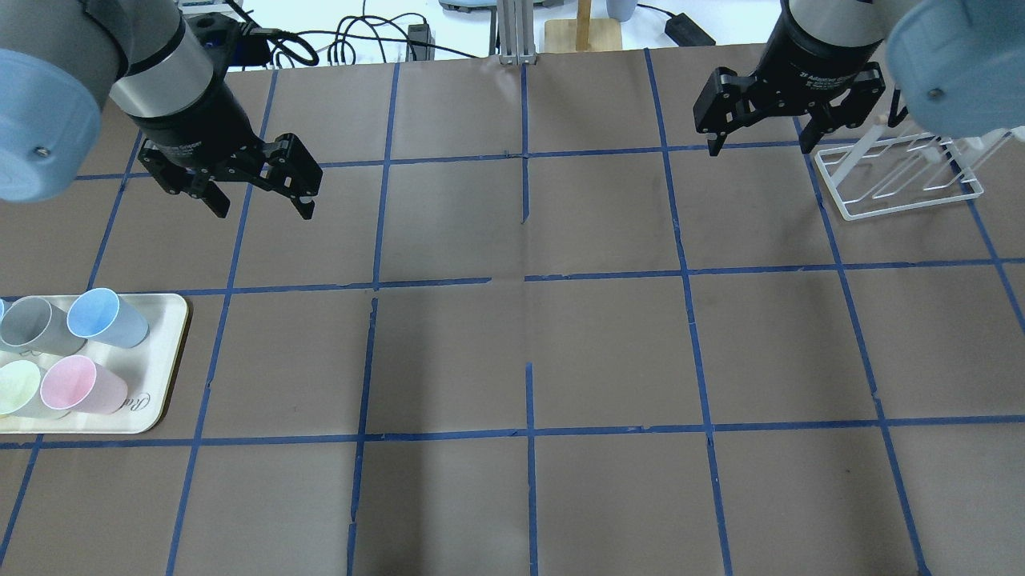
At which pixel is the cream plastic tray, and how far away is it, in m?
(146, 368), 0.857 m
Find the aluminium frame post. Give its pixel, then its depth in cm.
(516, 42), 101.8 cm
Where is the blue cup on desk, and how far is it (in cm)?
(621, 10), 117.9 cm
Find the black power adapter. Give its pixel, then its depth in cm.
(680, 28), 116.0 cm
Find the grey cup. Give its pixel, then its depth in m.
(35, 326), 0.824 m
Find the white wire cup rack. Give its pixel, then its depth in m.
(868, 178), 0.915 m
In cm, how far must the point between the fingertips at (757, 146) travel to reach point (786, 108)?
7.7
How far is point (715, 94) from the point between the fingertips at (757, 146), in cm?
11.5
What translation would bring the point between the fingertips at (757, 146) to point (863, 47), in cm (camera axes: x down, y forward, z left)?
-3.2, -15.8, -0.9
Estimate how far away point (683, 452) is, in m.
0.77
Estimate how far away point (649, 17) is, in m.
1.21
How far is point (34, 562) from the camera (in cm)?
74.8
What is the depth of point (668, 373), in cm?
80.9
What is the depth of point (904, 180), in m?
0.90
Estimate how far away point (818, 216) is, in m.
0.90
